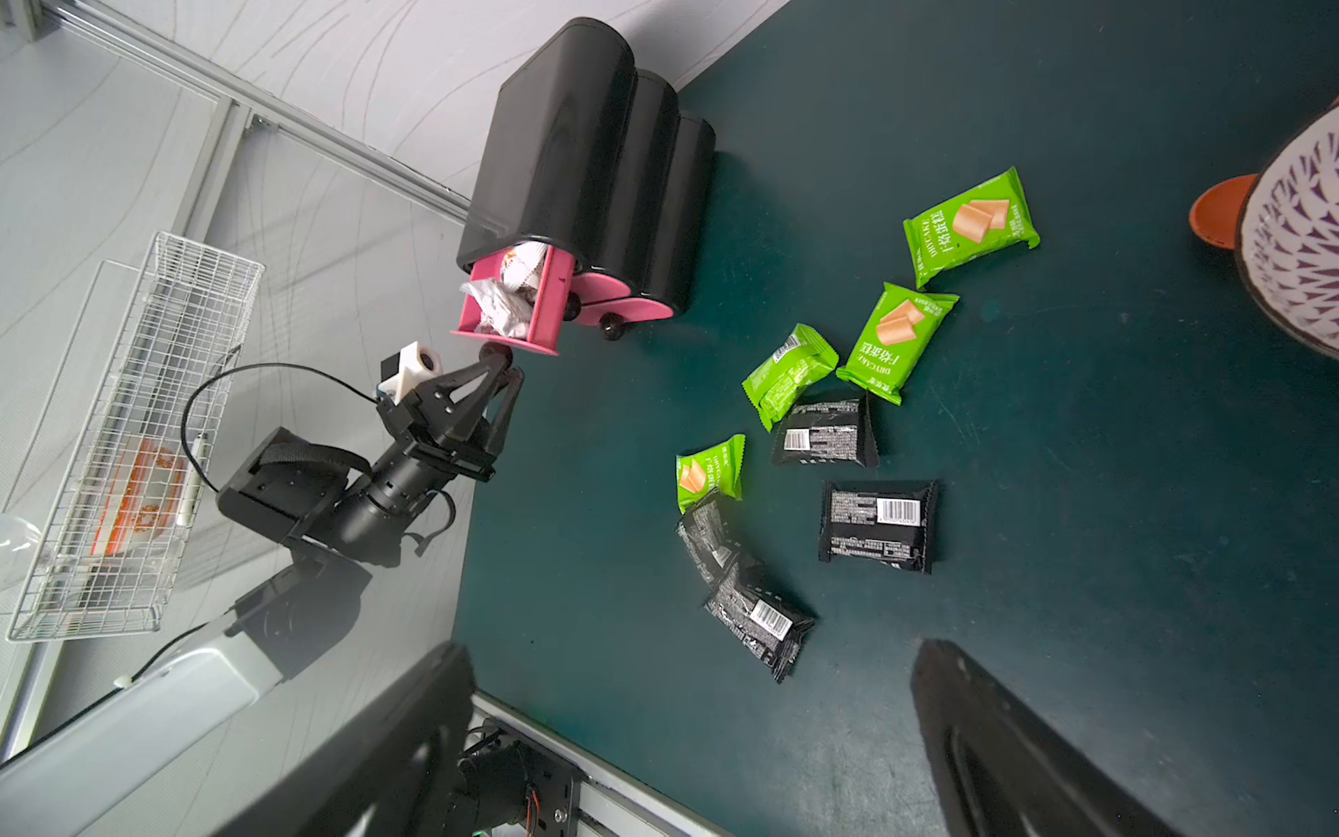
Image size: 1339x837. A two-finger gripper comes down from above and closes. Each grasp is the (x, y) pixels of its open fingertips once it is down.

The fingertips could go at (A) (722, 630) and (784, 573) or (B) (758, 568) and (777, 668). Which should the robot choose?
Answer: A

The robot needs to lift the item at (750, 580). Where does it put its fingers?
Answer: [[709, 624], [773, 546]]

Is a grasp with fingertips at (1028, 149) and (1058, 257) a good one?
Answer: No

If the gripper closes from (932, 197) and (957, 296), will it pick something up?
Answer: Yes

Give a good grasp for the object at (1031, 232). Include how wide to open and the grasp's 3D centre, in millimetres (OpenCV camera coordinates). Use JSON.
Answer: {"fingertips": [[951, 193], [976, 280]], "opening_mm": 70, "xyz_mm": [197, -113, 328]}

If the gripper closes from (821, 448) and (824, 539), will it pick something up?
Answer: No

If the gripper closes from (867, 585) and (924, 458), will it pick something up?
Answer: Yes

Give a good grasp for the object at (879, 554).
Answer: [[877, 479], [877, 581]]

